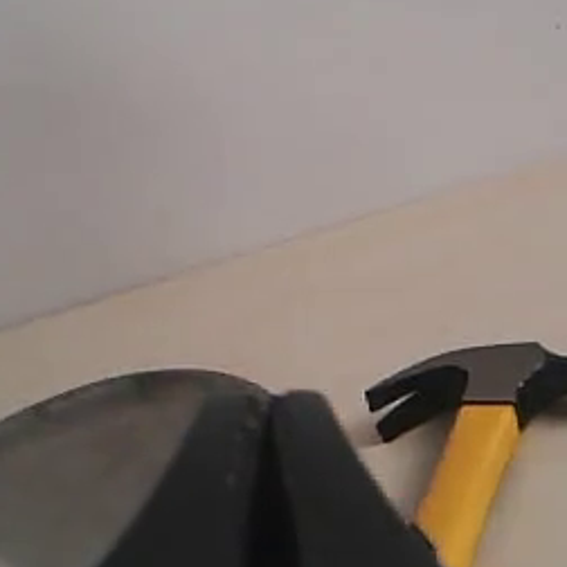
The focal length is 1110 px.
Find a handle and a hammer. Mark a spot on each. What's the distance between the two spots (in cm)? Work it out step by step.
Handle: pixel (478, 451), depth: about 43.5 cm
Hammer: pixel (498, 388), depth: about 46.4 cm
Offset in the image plane: about 2.4 cm
Depth offset = 46.4 - 43.5 = 2.9 cm
Distance = sqrt(offset in the image plane^2 + depth offset^2) = sqrt(2.4^2 + 2.9^2) = 3.8 cm
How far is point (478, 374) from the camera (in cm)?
47.9
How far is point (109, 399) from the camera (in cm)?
60.4
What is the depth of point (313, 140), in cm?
71.0
